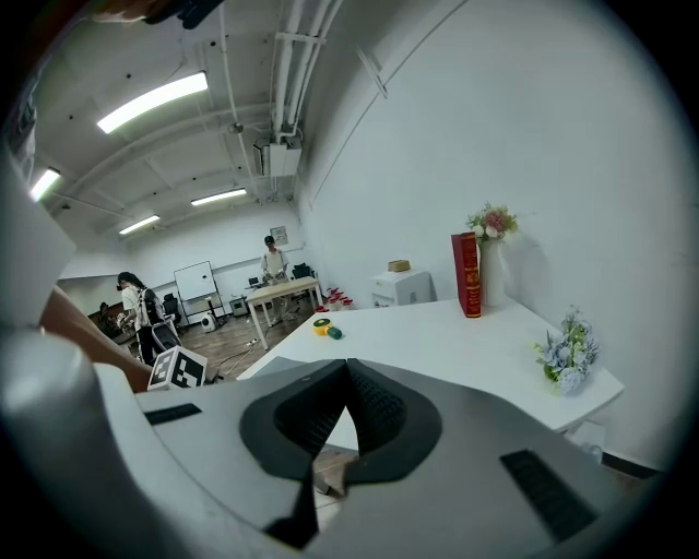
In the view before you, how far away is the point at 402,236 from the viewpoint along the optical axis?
113.4 centimetres

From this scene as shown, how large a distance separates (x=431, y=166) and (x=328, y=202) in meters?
1.776

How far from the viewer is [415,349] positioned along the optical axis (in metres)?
0.404

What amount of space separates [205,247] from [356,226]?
462.2 cm

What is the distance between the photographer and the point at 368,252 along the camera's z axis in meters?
1.625

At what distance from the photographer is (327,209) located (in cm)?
240.4

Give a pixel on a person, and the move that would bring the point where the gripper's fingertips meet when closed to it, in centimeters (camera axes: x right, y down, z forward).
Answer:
(270,262), offset (-145.7, -30.4, 285.9)

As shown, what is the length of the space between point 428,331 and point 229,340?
3442mm

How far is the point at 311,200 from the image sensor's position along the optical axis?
3095mm

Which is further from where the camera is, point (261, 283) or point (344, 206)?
point (261, 283)

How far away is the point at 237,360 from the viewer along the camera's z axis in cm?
188.9

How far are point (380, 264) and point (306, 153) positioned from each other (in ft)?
9.137

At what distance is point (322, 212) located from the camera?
261.3 centimetres

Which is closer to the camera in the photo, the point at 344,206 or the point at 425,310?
the point at 425,310

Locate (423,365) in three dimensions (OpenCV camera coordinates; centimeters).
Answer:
(17.7, 20.9, 34.0)

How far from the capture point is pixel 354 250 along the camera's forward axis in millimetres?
1913

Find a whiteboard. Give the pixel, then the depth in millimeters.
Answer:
(194, 280), 3693 millimeters

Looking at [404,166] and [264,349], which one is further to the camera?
[264,349]

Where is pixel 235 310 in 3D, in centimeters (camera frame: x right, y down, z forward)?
(-309.8, 96.5, 401.5)
